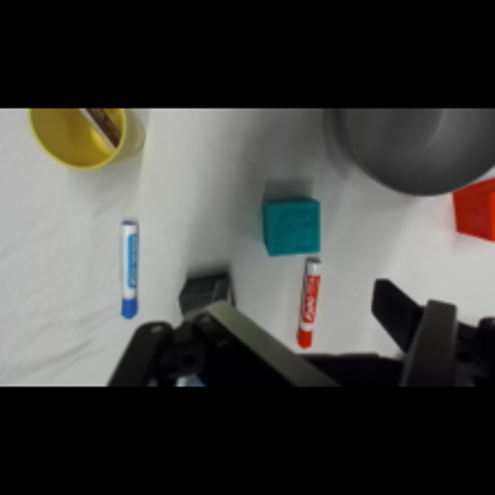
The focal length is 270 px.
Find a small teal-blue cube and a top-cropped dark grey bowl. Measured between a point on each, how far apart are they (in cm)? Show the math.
Small teal-blue cube: pixel (290, 226), depth ≈ 28.4 cm
Top-cropped dark grey bowl: pixel (416, 151), depth ≈ 31.1 cm
Gap in the image plane ≈ 17.6 cm
Depth gap = 31.1 - 28.4 = 2.7 cm
Total distance = sqrt(gap in the image plane^2 + depth gap^2) = sqrt(17.6^2 + 2.7^2) = 17.8 cm
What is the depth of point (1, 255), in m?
0.330
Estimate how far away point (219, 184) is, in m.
0.318
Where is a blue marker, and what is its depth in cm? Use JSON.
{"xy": [129, 241], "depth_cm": 31.8}
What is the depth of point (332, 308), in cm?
36.6
